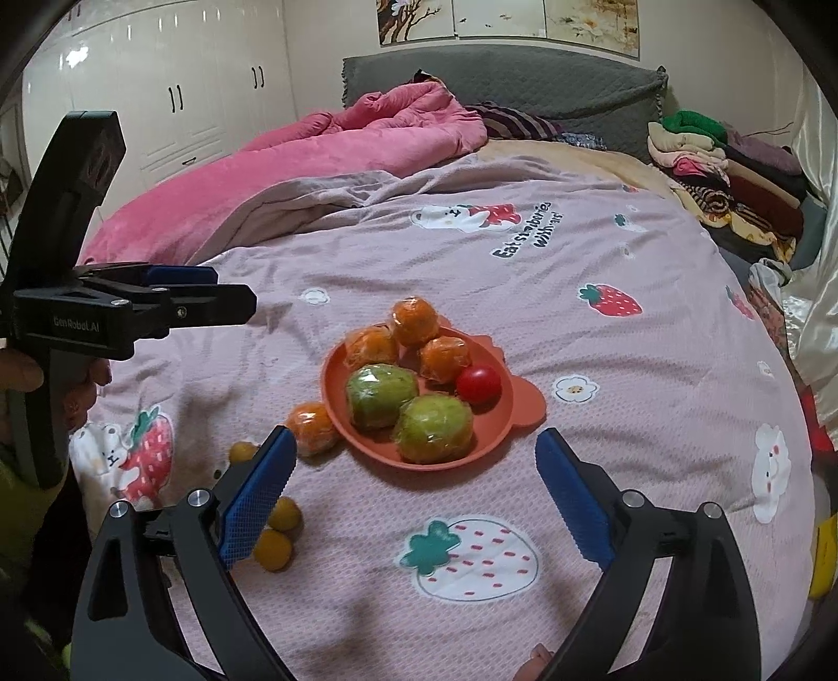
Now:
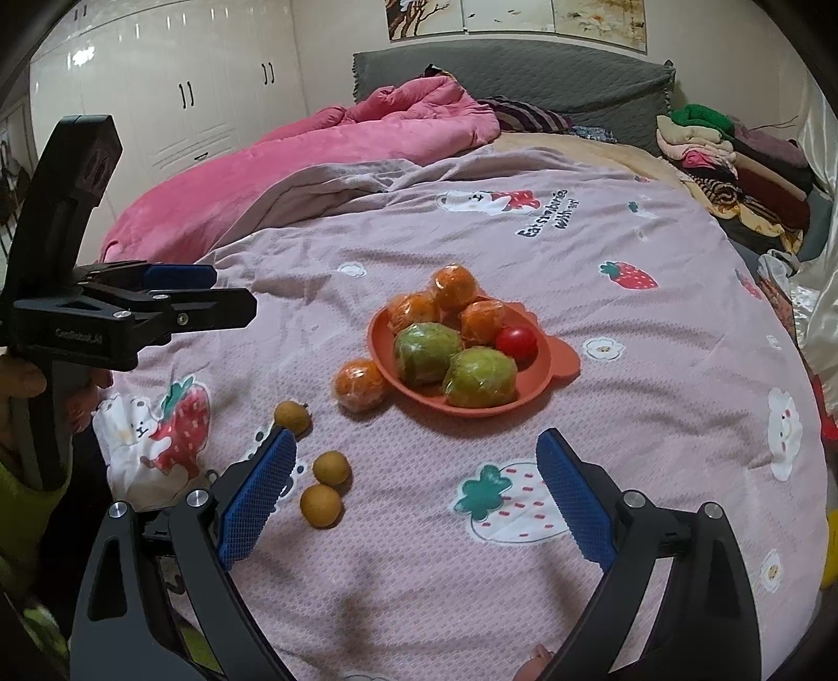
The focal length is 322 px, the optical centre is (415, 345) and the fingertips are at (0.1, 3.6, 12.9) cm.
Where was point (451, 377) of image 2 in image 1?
[400, 427]
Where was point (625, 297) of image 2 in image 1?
[603, 327]
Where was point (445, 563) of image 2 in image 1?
[387, 616]
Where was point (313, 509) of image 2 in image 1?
[265, 553]
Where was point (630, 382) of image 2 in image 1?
[602, 428]
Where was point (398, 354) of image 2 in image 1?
[348, 399]
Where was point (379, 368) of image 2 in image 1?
[329, 413]
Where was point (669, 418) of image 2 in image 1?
[642, 466]
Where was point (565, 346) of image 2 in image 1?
[531, 387]
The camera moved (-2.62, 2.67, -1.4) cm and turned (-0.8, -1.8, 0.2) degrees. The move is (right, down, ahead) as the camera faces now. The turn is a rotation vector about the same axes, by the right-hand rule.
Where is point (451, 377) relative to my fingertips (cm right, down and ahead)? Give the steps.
Match in image 1: (400, 427)
Lens distortion: small
With the camera's turn undone = (400, 427) rotated by (0.8, 1.8, -0.2) degrees = (410, 422)
Parallax in y = 422 - 377 = 45 px
Pixels from centre = 422 - 345 = 77 px
Depth = (focal length × move down - pixels from centre × move ahead) / parallax = (322 × 2.67 - 77 × (-1.4)) / 45 = (859.74 - (-107.8)) / 45 = 967.54 / 45 = 21.5 cm
Right of the camera = (x - centre x) × depth / focal length = (451 - 415) × 21.5 / 322 = 2.4 cm
Down from the camera = (y - centre y) × depth / focal length = (377 - 345) × 21.5 / 322 = 2.1 cm
Offset = (right, down, depth) - fingertips = (2.4, 2.1, 21.5) - (0.1, 3.6, 12.9) = (2.3, -1.5, 8.6) cm
Between the fingers? no
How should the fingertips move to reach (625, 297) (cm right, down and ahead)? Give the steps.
Match in image 1: (603, 327)
Lens distortion: too large to triangulate
Estimated depth ≈ 26.9 cm
Right of the camera ≈ 21.0 cm
Down from the camera ≈ -4.8 cm
Offset = (right, down, depth) - fingertips = (21.0, -4.8, 26.9) - (0.1, 3.6, 12.9) = (20.9, -8.4, 14.0) cm
Between the fingers? no
